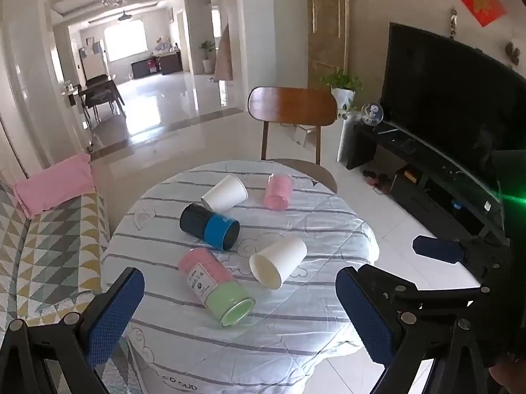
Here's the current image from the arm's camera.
If the white paper cup at x=271, y=265 and the striped cloth at x=298, y=325 were each packed in a box cut exactly to size, which box would the striped cloth at x=298, y=325 go into, the smaller box or the bigger box? -> the bigger box
Before grasping, the arm should get the pink pillow at x=69, y=179 into the image centre. Should the camera yaw right or left? -> left
If the robot shifts sideways to the camera's right, does it go away from or toward the pink pillow at x=69, y=179? -> away from
If a label said the striped cloth at x=298, y=325 is shorter than the small pink cup at x=280, y=187, would the label be inaccurate? -> yes
